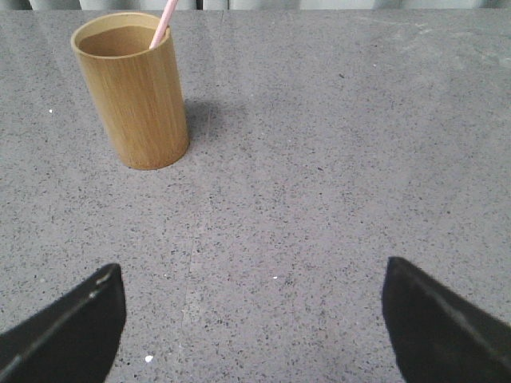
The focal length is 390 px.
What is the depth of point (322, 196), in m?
0.380
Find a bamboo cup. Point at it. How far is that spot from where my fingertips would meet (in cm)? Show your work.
Where the fingertips would meet: pixel (262, 290), depth ≈ 11.7 cm
Bamboo cup: pixel (132, 80), depth ≈ 32.5 cm
Forward = object depth − fingertip depth = 32.5 − 11.7 = 20.8 cm
Right of the fingertips ≈ -10.2 cm
Down from the fingertips ≈ -11.6 cm
Total distance = √(forward² + right² + down²) = √(20.8² + (-10.2)² + (-11.6)²) = 25.9 cm
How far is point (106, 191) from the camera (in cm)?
38.6
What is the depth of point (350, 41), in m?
0.576
